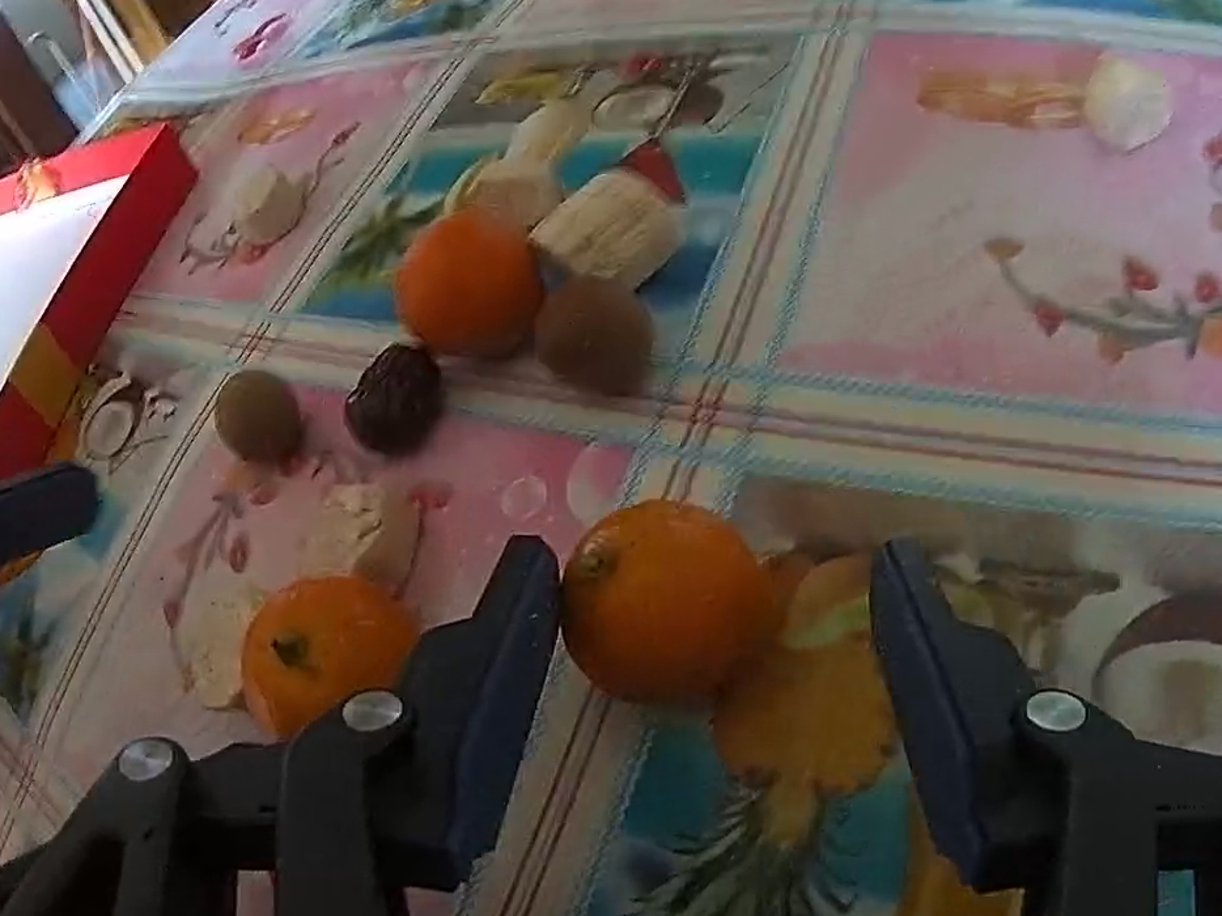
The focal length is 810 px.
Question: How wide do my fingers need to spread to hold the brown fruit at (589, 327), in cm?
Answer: 2.4 centimetres

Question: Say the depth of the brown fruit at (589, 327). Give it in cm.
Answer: 15.5 centimetres

